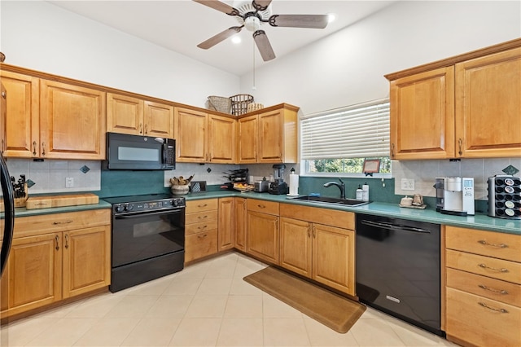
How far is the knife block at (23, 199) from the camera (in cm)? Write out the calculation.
Opposite edges: (25, 182), (18, 207)
True size ≈ 24.1 cm
Size in pixels = √((25 - 18)² + (207 - 182)²) = 26 px
Focal length ≈ 230 px
Distance from the camera = focal length × true size / size in pixels = 230 × 24.1 / 26 = 213.2 cm
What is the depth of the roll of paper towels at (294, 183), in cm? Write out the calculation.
Opposite edges: (294, 173), (293, 196)
True size ≈ 31.0 cm
Size in pixels = √((294 - 293)² + (196 - 173)²) = 23 px
Distance from the camera = focal length × true size / size in pixels = 230 × 31.0 / 23 = 310.0 cm
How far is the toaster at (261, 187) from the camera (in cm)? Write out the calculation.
Opposite edges: (253, 186), (269, 186)
True size ≈ 23.5 cm
Size in pixels = 269 - 253 = 16 px
Distance from the camera = focal length × true size / size in pixels = 230 × 23.5 / 16 = 337.8 cm
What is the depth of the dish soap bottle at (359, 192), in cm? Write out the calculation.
Opposite edges: (360, 184), (360, 200)
True size ≈ 18.3 cm
Size in pixels = 200 - 184 = 16 px
Distance from the camera = focal length × true size / size in pixels = 230 × 18.3 / 16 = 263.1 cm
